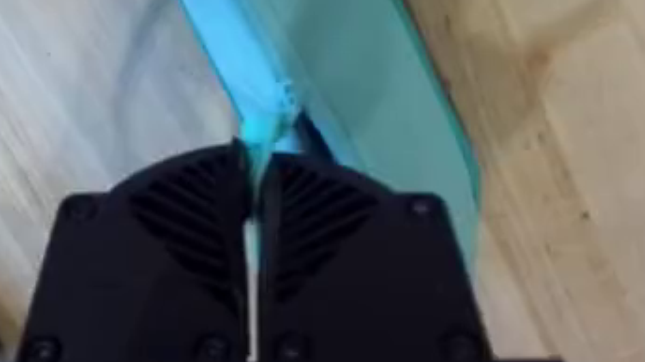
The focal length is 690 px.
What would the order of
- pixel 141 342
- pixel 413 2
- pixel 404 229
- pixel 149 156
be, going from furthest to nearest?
1. pixel 149 156
2. pixel 413 2
3. pixel 404 229
4. pixel 141 342

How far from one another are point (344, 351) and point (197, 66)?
9.21 inches

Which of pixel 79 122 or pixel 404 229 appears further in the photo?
pixel 79 122

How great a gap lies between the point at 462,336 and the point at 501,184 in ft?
0.75

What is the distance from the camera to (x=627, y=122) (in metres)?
0.33

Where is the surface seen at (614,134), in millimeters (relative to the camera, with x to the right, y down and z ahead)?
(133, -22, 332)

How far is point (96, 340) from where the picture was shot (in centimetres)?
11.9

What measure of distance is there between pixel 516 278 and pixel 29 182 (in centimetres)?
25.6

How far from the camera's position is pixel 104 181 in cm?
35.2

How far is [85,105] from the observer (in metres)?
0.34

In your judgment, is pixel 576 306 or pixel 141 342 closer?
pixel 141 342

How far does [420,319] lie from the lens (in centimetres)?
12.6

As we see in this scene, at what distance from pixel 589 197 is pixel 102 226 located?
26.4 centimetres

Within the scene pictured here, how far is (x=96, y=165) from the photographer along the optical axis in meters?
0.35

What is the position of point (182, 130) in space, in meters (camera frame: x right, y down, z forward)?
(-0.070, -0.025, 0.339)

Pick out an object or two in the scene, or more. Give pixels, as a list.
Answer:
- bag [332,34]

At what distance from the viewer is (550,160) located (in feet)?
1.11

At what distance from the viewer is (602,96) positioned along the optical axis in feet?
1.07
